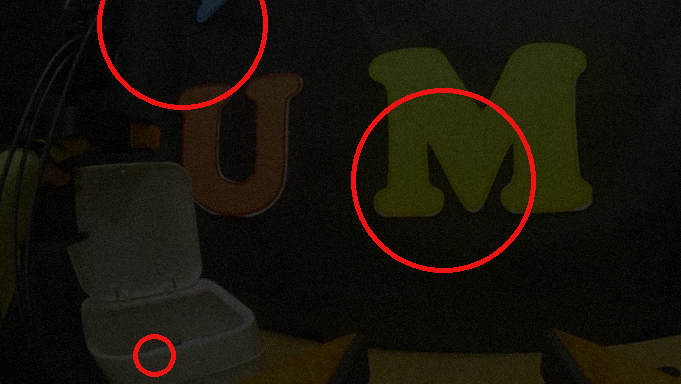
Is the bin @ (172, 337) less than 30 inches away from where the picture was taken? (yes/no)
Yes.

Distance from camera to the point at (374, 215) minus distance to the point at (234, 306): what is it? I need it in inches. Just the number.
8.8

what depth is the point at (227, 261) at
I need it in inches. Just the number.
31.9

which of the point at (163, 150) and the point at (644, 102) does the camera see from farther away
point at (163, 150)

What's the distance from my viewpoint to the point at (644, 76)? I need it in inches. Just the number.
17.2

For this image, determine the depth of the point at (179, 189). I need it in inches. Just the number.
19.2

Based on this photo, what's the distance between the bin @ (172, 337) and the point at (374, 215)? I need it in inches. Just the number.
16.7

